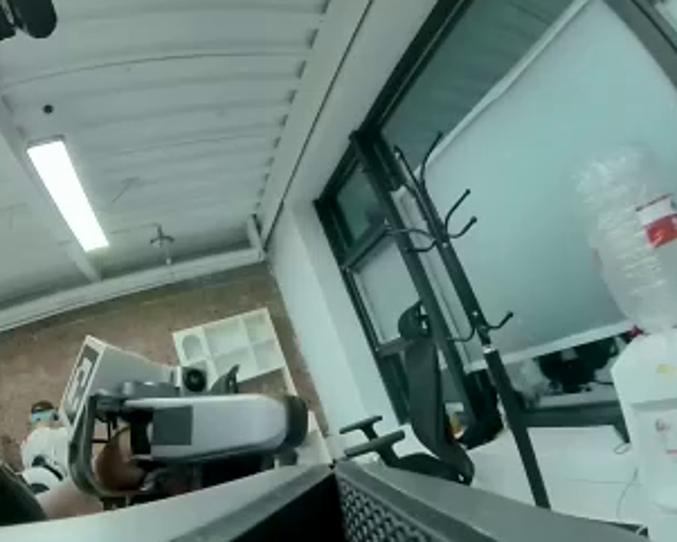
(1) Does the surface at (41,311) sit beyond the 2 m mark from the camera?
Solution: Yep.
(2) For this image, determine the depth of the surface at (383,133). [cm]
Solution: 242.3 cm.
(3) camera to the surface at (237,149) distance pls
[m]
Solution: 2.604 m.
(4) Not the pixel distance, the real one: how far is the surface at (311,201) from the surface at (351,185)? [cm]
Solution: 55.5 cm.
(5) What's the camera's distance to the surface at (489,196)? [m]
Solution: 1.703 m.
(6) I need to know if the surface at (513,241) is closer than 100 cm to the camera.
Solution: Nope.
